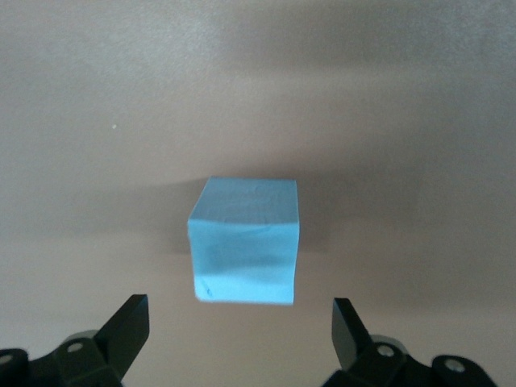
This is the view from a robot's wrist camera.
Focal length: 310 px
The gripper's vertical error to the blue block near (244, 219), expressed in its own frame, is 4.9 centimetres up.
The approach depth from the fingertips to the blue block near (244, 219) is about 1.1 centimetres.
